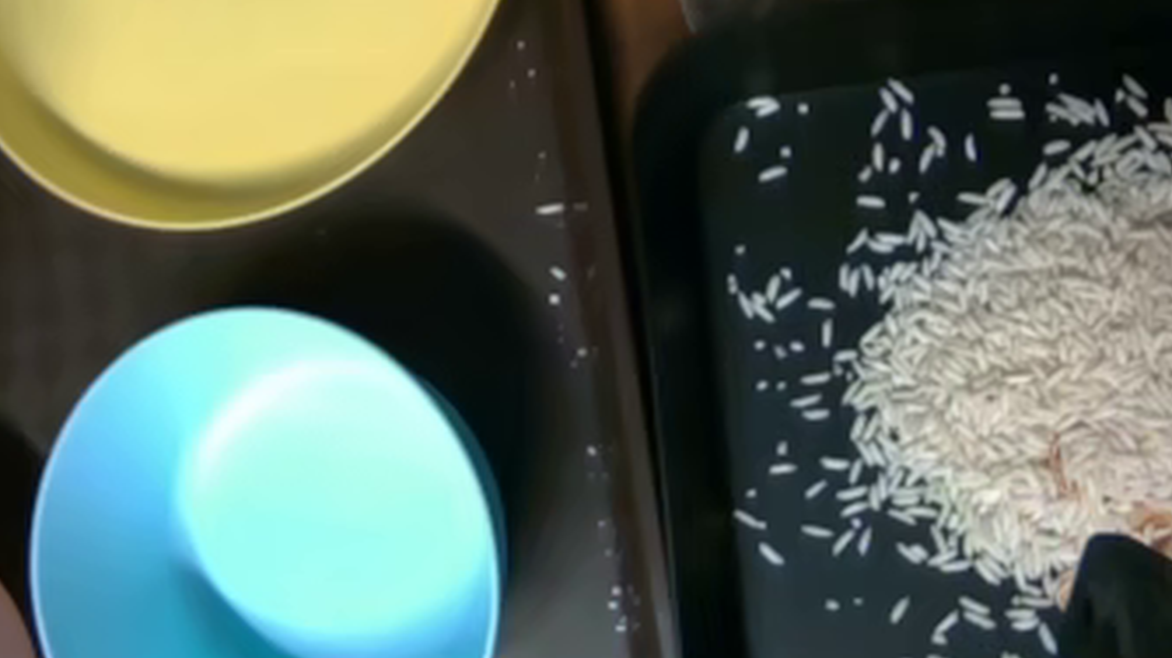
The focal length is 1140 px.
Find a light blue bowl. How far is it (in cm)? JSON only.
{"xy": [264, 512], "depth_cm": 30.5}
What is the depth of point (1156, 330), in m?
0.239
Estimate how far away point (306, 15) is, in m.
0.315
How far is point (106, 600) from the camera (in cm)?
28.3
